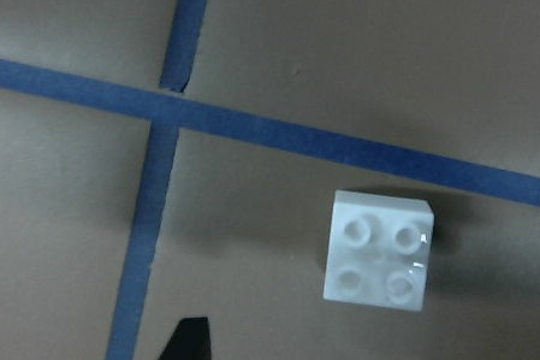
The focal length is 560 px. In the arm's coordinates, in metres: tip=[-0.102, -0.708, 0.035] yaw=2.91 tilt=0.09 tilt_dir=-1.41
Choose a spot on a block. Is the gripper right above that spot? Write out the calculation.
Block: pixel (380, 235)
Where the gripper would land: (381, 304)
Gap right in the image ≈ 0.000 m
Gap up in the image ≈ 0.023 m
Image right, in the arm's axes = (cos(yaw), sin(yaw)) = (cos(2.91), sin(2.91)) = (-0.973, 0.230)
Image up, in the arm's axes = (-sin(yaw), cos(yaw)) = (-0.230, -0.973)
Move = gap right × image right + gap up × image up = 0.000 × (-0.973, 0.230) + 0.023 × (-0.230, -0.973) = (-0.005, -0.022) m
Goal = tip + move = (-0.102, -0.708) + (-0.005, -0.022) = (-0.107, -0.730) m
Distance to move = √((-0.005)² + (-0.022)²) = 0.023 m
Lined up (within 0.02 m)? 0.023 ≥ 0.02, so no
